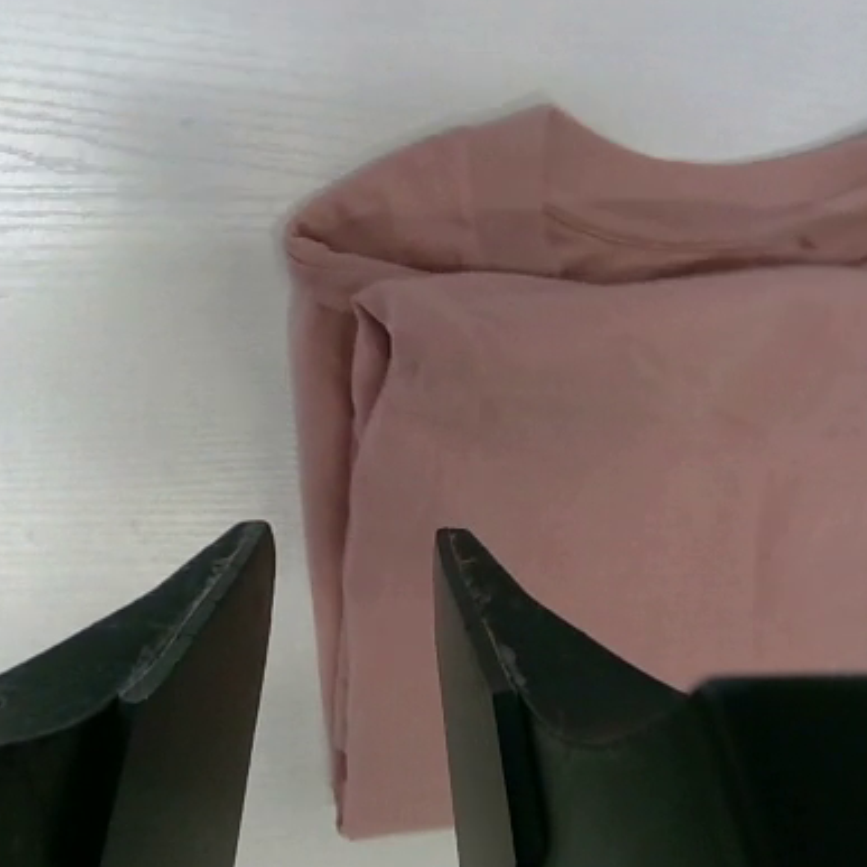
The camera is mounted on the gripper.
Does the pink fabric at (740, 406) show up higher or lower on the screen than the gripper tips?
higher
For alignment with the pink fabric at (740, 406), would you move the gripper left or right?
right
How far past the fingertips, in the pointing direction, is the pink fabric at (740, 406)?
0.118 m
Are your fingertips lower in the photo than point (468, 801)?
no
